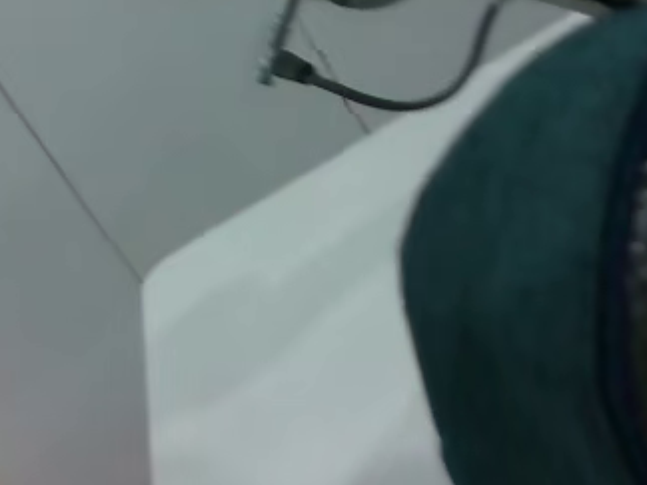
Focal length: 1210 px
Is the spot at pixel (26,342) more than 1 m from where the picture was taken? yes
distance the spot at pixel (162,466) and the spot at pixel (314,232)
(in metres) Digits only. 0.2
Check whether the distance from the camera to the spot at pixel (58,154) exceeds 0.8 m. yes
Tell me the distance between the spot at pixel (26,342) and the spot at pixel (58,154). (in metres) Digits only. 0.3
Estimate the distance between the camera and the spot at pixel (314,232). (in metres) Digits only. 0.7
